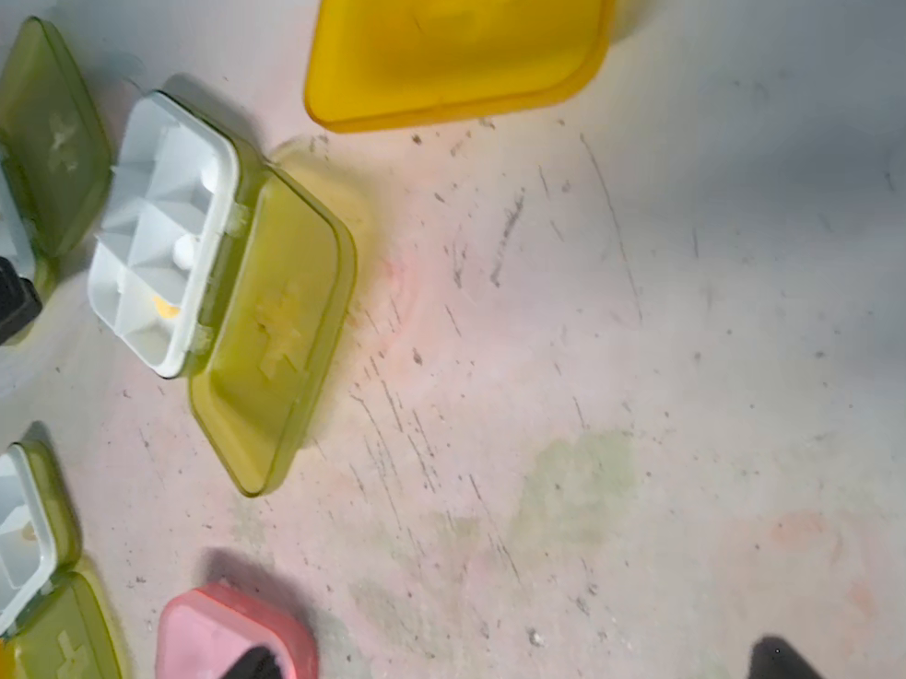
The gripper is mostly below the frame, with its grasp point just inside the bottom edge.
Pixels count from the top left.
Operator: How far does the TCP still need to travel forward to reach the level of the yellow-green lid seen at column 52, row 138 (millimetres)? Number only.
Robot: 246
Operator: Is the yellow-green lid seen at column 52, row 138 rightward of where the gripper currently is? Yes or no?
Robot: no
